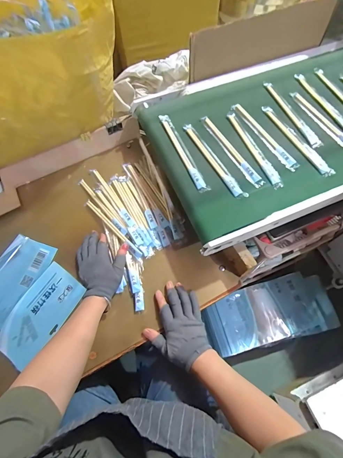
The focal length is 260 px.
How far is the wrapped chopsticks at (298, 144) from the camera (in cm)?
58.7
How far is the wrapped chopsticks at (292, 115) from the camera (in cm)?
62.2
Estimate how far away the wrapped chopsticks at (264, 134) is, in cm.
59.4
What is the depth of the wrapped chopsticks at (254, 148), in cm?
57.8
